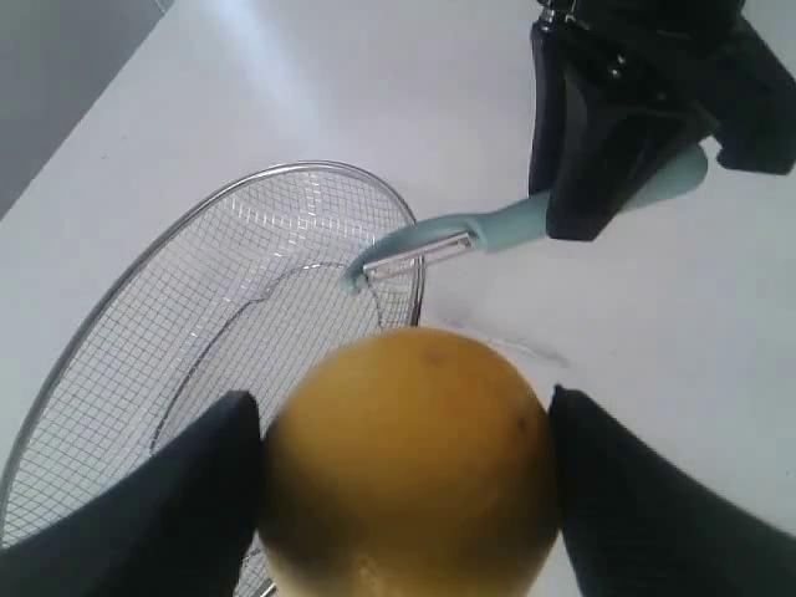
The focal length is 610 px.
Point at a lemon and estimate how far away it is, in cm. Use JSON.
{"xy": [409, 467], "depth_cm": 9.6}
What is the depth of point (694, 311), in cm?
34.9
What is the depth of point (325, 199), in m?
0.41
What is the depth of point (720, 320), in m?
0.34
